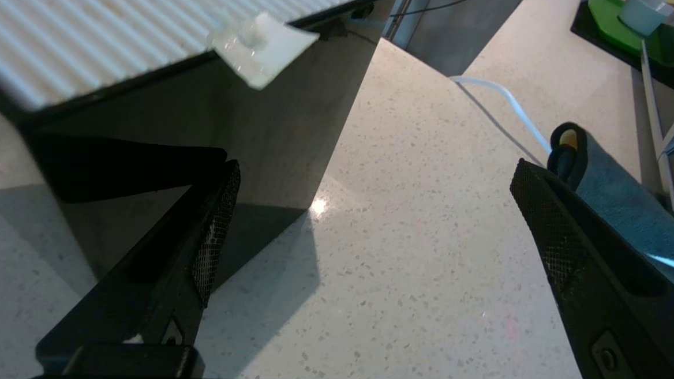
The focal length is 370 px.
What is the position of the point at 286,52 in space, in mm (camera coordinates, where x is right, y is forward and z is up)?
(-12, 90, 33)

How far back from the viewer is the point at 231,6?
9.8cm

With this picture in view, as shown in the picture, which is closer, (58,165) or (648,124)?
(58,165)

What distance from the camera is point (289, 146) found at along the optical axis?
15.4 cm

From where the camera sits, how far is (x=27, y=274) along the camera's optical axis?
0.583 ft

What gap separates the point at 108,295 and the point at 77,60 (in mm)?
45

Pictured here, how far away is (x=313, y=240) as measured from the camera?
0.780 ft

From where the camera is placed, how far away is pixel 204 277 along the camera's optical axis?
90mm

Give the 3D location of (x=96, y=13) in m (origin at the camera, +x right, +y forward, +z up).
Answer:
(-0.052, 0.081, 0.038)

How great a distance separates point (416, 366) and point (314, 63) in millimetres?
167

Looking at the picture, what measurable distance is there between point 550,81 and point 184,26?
0.516 metres

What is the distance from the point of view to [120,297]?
0.227 ft

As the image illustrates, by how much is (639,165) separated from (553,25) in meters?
0.326

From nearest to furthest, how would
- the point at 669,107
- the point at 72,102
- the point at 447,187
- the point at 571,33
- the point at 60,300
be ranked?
the point at 72,102 < the point at 60,300 < the point at 447,187 < the point at 669,107 < the point at 571,33

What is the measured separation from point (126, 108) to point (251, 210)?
3.74 inches

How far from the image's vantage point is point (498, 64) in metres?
0.466

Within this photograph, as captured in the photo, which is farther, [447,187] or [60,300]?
[447,187]

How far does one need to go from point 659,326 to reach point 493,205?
0.249 m

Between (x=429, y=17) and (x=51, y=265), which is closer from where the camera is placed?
(x=51, y=265)

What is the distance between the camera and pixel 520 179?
0.118m

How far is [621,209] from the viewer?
27.9cm

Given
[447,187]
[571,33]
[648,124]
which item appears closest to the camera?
[447,187]

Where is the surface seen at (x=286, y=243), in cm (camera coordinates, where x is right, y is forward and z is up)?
(-3.1, 23.1, -3.3)
